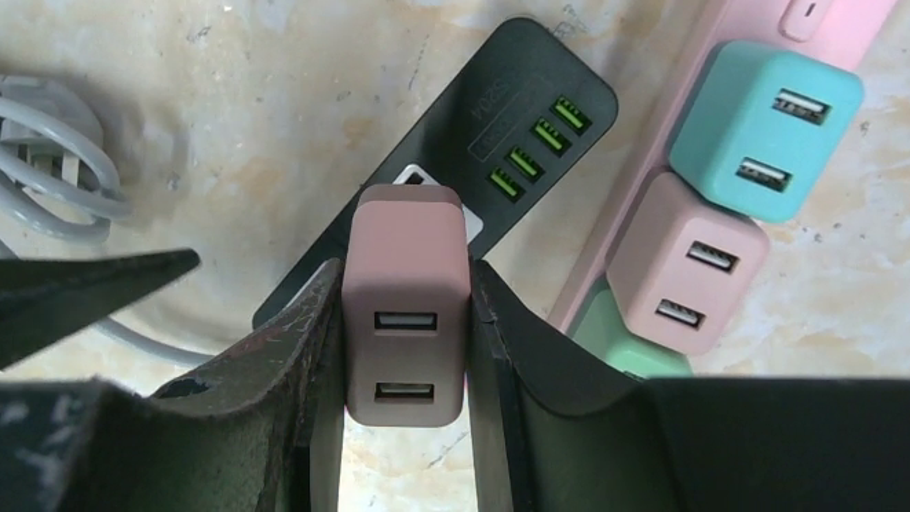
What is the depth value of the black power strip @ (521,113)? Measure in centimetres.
19.5
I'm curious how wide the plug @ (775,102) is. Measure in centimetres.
3.8
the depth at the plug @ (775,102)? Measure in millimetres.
143
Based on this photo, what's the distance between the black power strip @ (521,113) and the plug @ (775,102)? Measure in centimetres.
7.5
